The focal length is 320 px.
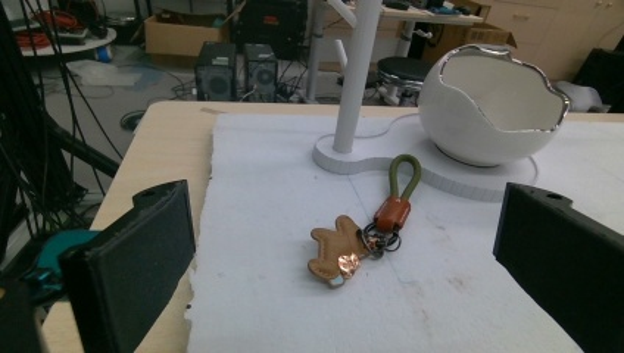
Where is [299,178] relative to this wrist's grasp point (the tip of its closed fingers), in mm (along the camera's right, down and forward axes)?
(-21, -4, 190)

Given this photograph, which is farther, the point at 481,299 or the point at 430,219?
the point at 430,219

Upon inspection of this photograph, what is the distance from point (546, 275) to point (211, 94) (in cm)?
157.0

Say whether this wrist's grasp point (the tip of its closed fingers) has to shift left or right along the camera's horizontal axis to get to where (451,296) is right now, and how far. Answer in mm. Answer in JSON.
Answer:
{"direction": "right", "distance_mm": 84}

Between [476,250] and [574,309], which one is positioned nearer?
[574,309]

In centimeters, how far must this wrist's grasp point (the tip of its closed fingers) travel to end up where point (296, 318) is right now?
11.0

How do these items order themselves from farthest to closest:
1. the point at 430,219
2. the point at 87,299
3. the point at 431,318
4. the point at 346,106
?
the point at 346,106 → the point at 430,219 → the point at 431,318 → the point at 87,299

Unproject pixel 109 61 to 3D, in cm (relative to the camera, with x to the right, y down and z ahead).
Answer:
(-148.9, -85.0, 234.1)

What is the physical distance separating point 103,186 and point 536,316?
1367 mm

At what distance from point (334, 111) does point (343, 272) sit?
31.2cm

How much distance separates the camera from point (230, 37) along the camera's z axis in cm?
261.3

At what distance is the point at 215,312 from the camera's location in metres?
0.185

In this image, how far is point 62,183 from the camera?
41.35 inches

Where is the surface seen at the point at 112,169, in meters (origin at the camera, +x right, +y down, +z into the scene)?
(-0.673, -0.019, 1.076)

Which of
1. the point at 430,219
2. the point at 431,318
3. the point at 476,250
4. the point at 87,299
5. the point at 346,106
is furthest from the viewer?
the point at 346,106

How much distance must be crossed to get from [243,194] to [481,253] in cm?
19.9

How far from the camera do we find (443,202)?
29.9cm

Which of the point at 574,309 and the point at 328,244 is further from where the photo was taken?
the point at 328,244

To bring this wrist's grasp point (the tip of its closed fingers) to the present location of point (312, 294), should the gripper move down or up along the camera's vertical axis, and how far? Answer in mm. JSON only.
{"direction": "down", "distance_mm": 69}

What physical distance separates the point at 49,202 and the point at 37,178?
9.5 centimetres

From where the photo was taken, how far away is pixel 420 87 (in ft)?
4.211

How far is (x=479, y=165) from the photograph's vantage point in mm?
326

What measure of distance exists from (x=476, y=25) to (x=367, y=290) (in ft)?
7.928

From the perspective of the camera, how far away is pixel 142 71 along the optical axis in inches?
89.54

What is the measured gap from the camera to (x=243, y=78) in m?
1.679

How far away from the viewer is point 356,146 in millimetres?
338

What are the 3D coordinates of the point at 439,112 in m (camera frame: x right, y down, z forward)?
(0.125, -0.061, 0.309)
